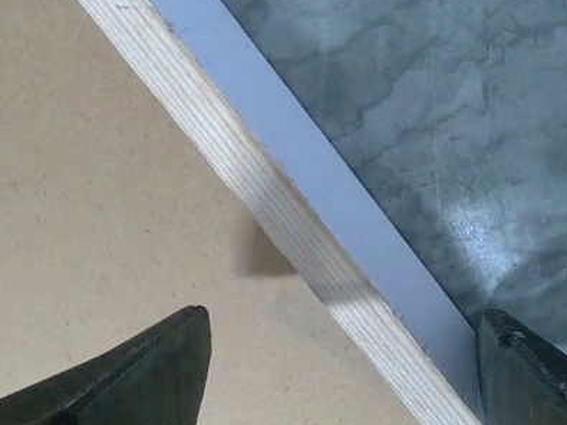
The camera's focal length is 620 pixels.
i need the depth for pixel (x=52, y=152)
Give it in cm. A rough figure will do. Pixel (x=52, y=152) sits about 19 centimeters away.
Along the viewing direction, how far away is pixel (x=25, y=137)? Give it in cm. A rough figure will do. The camera is 19 centimeters from pixel (x=25, y=137).
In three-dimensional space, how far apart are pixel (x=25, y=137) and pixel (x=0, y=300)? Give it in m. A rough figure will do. Estimated: 0.07 meters.
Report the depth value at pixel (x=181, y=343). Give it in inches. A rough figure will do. 5 inches from the camera.
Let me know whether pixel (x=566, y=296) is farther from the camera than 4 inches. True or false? true
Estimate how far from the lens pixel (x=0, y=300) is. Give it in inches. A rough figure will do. That's 9 inches.
